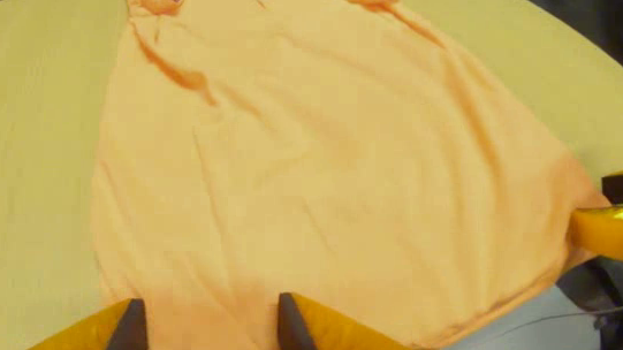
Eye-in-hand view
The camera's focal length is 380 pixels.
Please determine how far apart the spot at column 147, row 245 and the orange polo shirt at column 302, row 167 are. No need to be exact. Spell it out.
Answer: Four inches
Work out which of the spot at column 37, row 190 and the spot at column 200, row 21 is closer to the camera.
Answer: The spot at column 37, row 190
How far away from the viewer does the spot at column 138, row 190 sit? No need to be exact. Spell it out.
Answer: Eight inches
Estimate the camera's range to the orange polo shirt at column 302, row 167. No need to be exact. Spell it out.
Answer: Nine inches
